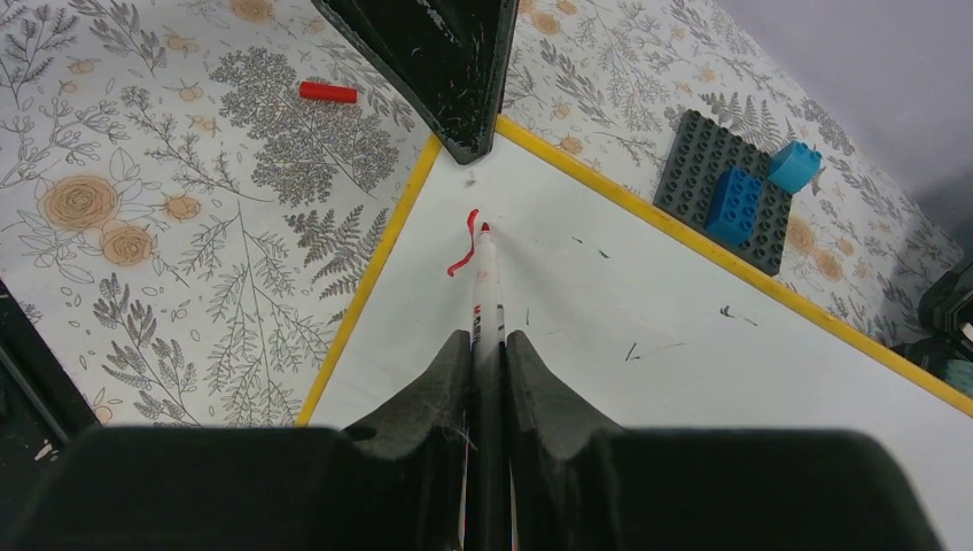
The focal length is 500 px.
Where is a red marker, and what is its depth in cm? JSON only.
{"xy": [312, 91], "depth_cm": 37.5}
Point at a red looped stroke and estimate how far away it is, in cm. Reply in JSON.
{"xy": [471, 218], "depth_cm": 19.0}
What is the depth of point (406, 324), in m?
0.223
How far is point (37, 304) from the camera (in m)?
0.282
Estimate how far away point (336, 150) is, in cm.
37.0
